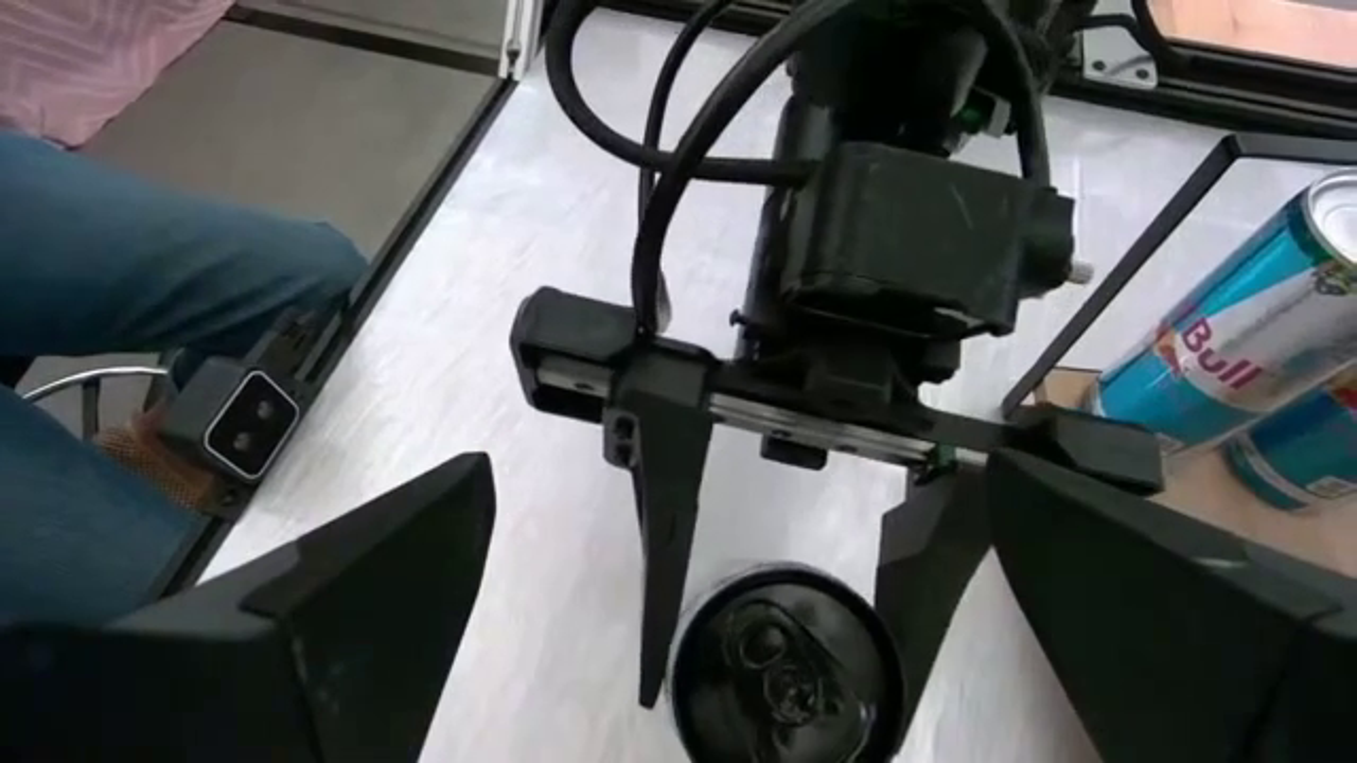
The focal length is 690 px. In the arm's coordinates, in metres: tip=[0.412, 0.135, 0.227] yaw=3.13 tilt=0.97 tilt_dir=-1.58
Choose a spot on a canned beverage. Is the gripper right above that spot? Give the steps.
Canned beverage: at (1256, 338)
Where the gripper would land: (698, 727)
Offset right in the picture ≈ 0.186 m
Offset up in the picture ≈ 0.097 m
Picture right, in the arm's axes = (cos(yaw), sin(yaw)) = (cos(3.13), sin(3.13)) = (-1.000, 0.012)
Picture up, in the arm's axes = (-sin(yaw), cos(yaw)) = (-0.012, -1.000)
Move = offset right × picture right + offset up × picture up = 0.186 × (-1.000, 0.012) + 0.097 × (-0.012, -1.000) = (-0.187, -0.095) m
Goal = tip + move = (0.412, 0.135) + (-0.187, -0.095) = (0.225, 0.040) m
Length of the move = √((-0.187)² + (-0.095)²) = 0.210 m
Lined up (within 0.02 m)? 0.210 ≥ 0.02, so no
